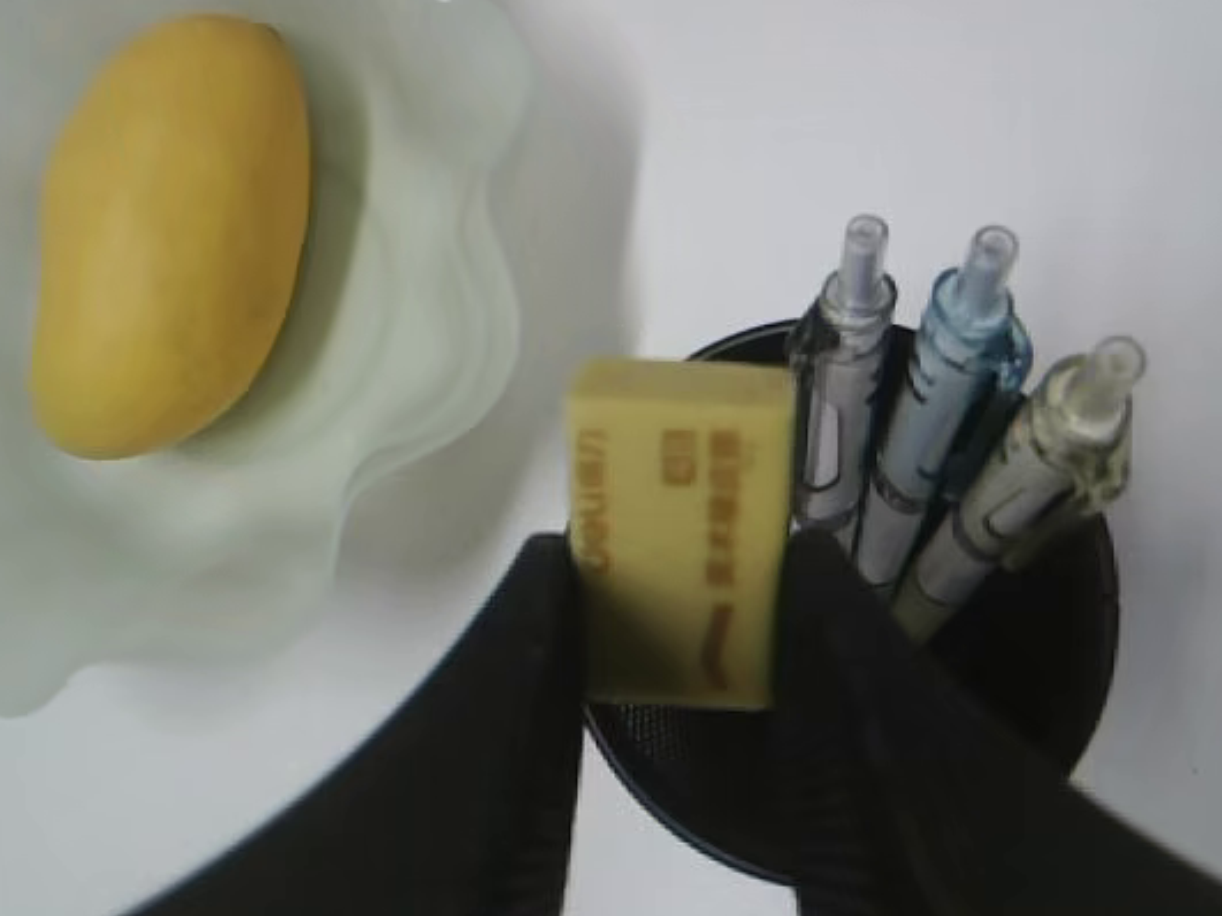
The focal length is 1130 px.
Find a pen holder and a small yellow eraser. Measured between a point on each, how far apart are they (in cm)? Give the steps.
Pen holder: pixel (1029, 647), depth ≈ 18.6 cm
Small yellow eraser: pixel (677, 445), depth ≈ 10.4 cm
Gap across the image ≈ 6.8 cm
Depth gap = 18.6 − 10.4 = 8.2 cm
Total distance = √(gap across the image² + depth gap²) = √(6.8² + 8.2²) = 10.7 cm
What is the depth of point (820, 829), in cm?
9.6
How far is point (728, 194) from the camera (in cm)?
28.9
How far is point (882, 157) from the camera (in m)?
0.279
